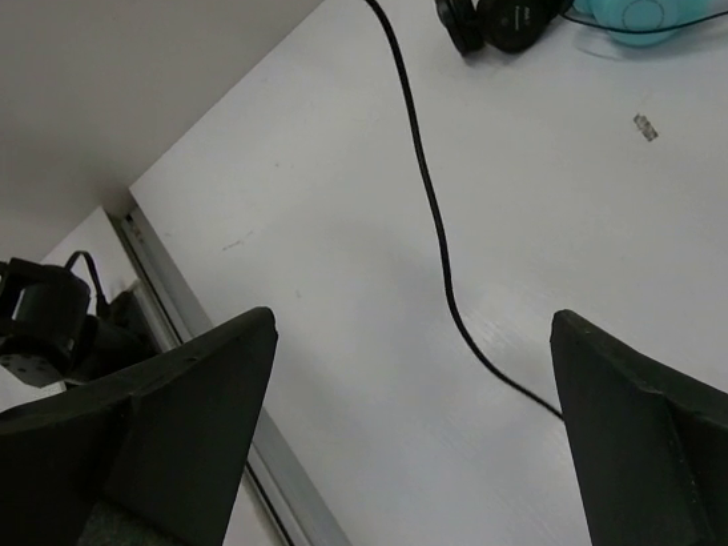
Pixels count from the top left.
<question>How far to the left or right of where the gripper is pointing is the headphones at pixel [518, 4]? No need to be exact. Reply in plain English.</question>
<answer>Probably 86mm right.</answer>
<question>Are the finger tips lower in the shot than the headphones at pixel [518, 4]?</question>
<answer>Yes.</answer>
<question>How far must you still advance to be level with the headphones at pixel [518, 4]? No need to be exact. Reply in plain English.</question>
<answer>421mm ahead.</answer>
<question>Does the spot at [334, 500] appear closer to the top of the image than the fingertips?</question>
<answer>No.</answer>
